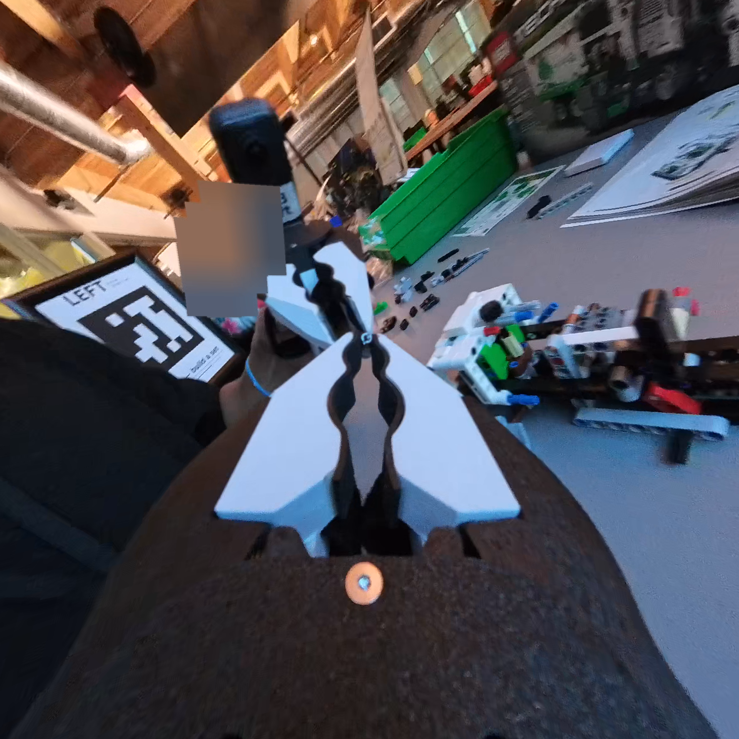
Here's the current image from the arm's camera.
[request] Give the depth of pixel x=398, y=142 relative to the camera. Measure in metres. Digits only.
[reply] 1.038
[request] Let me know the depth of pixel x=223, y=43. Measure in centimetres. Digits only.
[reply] 307.3
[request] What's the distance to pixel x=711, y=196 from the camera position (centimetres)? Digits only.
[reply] 21.5
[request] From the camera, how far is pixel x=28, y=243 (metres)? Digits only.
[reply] 2.430
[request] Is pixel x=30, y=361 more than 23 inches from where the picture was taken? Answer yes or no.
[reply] no
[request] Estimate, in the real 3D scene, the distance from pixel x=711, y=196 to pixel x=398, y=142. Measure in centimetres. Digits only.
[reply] 105.2
